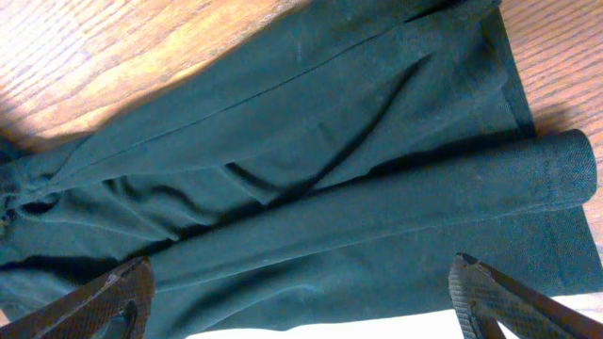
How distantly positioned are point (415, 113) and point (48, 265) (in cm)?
41.7

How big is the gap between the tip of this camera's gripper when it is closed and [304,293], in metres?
0.183

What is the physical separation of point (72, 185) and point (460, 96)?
1.041 feet

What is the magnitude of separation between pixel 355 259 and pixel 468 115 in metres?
0.131

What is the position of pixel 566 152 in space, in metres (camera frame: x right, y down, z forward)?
(0.144, -0.009, 0.163)

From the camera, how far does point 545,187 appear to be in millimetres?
173

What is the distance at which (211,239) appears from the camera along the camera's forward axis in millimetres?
257

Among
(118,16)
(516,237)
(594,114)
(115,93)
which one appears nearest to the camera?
(594,114)

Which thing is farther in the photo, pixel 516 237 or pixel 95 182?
pixel 95 182

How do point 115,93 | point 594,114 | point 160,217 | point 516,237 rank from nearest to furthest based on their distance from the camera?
point 594,114
point 516,237
point 115,93
point 160,217

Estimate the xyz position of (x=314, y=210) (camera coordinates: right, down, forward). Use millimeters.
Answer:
(11, 30, 220)

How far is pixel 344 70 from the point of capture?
0.197m

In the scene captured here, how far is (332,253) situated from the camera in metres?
0.242

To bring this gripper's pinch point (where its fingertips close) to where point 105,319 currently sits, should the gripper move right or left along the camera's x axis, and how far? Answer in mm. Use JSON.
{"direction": "left", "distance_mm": 48}

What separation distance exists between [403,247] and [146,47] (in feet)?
0.804

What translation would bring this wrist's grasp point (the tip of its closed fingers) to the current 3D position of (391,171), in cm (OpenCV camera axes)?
(6.2, -3.2, 11.0)

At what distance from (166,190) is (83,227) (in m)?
0.122

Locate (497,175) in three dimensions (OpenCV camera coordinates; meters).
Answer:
(0.118, 0.005, 0.180)

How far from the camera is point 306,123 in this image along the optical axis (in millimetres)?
215

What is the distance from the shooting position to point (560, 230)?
0.612ft

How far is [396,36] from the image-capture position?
0.181m

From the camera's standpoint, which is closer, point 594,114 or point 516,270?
point 594,114

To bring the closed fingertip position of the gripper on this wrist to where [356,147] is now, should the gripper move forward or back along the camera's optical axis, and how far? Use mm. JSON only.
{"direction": "forward", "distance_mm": 115}

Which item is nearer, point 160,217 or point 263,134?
point 263,134

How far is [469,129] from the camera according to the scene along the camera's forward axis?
0.614 ft

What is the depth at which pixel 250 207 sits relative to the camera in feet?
0.814

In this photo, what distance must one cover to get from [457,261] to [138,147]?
0.243 metres
